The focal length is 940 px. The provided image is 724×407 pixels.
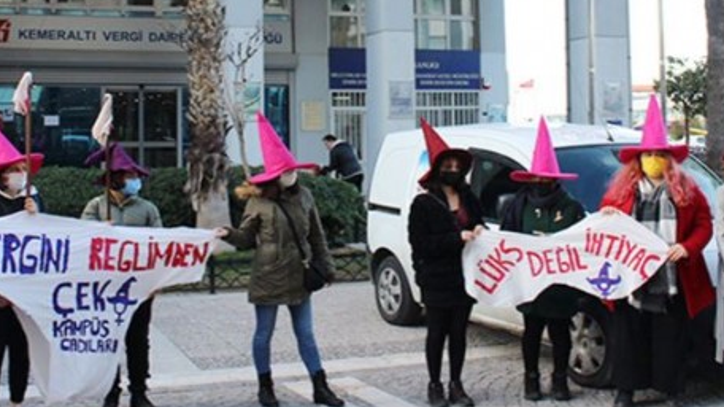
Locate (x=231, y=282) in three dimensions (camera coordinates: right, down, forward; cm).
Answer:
(-179, 107, 1292)

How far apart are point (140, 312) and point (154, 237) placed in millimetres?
547

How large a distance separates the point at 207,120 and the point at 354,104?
37.5 ft

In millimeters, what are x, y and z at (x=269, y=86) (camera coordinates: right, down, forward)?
(-2562, -3221, 25965)

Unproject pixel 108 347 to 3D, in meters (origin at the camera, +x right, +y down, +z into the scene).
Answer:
(-1.76, 1.00, 6.60)

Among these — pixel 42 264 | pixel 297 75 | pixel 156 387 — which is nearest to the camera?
pixel 42 264

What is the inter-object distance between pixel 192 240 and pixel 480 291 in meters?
2.16

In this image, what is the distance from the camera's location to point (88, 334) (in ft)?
21.5

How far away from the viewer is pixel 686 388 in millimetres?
7308

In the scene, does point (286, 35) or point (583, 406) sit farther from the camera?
point (286, 35)

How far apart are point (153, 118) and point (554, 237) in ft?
64.0

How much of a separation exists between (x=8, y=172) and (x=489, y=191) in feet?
13.6

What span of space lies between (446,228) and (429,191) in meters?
0.32

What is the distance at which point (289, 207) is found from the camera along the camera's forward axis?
6.89m

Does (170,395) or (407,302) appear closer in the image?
(170,395)

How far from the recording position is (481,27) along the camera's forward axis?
28.3m

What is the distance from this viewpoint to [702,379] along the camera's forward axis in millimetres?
7627

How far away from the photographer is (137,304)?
6.77m

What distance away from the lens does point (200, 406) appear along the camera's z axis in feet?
23.6

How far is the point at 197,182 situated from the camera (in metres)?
15.4

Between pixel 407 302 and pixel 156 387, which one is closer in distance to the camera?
pixel 156 387

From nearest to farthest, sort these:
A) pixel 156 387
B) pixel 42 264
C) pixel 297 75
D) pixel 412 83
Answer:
pixel 42 264 < pixel 156 387 < pixel 412 83 < pixel 297 75

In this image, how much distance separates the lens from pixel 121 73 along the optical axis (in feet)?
80.6
